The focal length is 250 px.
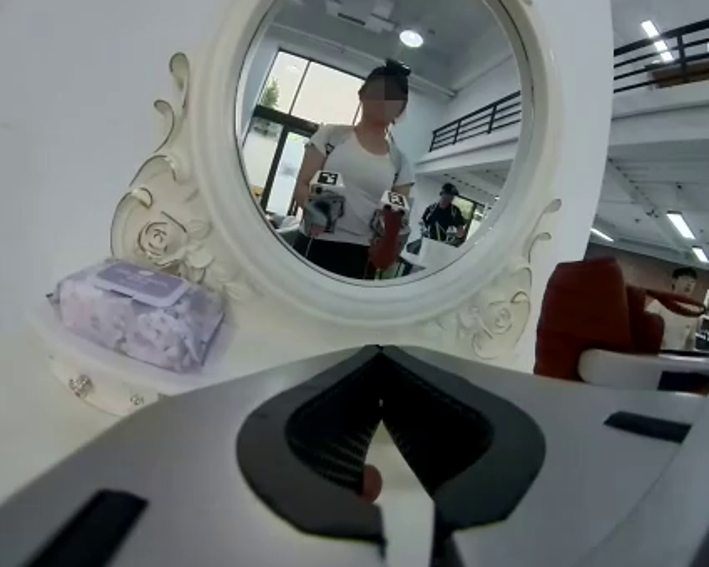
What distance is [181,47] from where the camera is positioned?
0.625 ft

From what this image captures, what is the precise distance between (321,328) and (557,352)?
274 millimetres

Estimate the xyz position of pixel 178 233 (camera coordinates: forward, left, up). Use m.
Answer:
(0.272, 0.214, 0.051)

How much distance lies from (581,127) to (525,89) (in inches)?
6.69

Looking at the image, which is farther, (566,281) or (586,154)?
(586,154)

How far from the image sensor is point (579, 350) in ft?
0.42

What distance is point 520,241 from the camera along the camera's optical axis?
0.34 m

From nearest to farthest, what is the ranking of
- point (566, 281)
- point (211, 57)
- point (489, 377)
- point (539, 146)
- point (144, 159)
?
1. point (489, 377)
2. point (566, 281)
3. point (211, 57)
4. point (144, 159)
5. point (539, 146)

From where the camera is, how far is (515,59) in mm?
275

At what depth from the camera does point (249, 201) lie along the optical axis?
289 mm

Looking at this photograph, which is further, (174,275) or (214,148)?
(174,275)

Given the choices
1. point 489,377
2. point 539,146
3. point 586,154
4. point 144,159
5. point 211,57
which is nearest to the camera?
point 489,377

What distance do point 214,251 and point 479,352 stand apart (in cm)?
42.5

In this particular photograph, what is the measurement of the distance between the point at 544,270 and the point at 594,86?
0.44 metres

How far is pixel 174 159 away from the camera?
0.24 m

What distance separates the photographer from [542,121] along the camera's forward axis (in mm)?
284

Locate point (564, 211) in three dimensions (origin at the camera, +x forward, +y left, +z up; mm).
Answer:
(378, -403, 120)

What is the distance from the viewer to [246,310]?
0.33 m

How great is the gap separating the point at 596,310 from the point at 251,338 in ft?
1.19

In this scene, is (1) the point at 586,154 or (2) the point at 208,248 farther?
(1) the point at 586,154

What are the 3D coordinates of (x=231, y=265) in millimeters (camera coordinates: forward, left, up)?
(305, 154, 19)

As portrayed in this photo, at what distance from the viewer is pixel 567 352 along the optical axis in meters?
0.13

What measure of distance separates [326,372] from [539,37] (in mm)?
537
